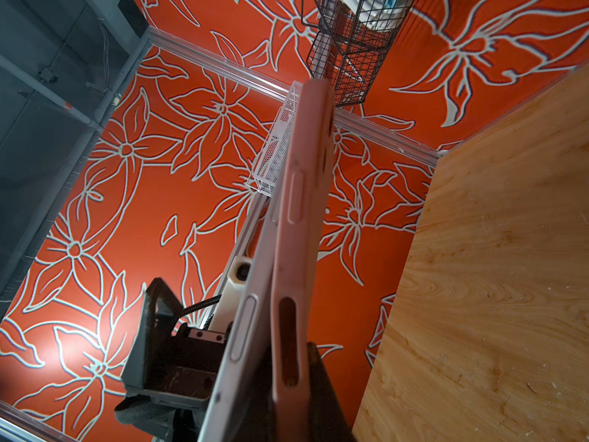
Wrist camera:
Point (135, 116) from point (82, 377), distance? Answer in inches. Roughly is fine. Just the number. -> 27
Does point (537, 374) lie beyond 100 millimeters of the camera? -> Yes
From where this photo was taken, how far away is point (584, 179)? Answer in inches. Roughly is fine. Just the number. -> 12
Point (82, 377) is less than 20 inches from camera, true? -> No
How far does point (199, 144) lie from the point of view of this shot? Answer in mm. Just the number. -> 731
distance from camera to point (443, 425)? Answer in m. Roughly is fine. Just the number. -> 0.36
